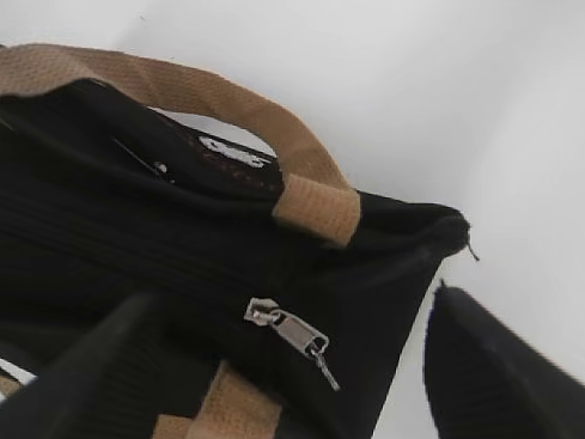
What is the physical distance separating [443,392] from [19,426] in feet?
0.236

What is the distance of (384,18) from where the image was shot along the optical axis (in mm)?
367

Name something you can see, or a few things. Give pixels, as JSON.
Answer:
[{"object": "bag", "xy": [73, 226]}]

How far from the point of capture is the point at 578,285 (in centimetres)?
34.1

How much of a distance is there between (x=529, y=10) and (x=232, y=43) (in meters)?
0.184

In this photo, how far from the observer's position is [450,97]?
35.9cm

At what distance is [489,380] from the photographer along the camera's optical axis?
8.9 cm

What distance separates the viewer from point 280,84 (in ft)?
1.210

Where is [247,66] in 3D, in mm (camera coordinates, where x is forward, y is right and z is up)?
(372, -29, 97)

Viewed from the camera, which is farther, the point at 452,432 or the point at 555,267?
the point at 555,267

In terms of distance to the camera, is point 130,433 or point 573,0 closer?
point 130,433

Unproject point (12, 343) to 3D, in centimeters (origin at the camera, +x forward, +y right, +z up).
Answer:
(19.9, -9.3, -4.2)

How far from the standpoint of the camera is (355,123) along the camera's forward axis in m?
0.363

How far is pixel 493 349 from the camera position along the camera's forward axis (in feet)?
0.303

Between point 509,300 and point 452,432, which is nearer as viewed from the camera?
point 452,432

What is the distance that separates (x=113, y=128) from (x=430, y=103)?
209 mm

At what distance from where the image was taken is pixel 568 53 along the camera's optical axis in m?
0.355

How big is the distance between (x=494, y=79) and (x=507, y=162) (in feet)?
0.170
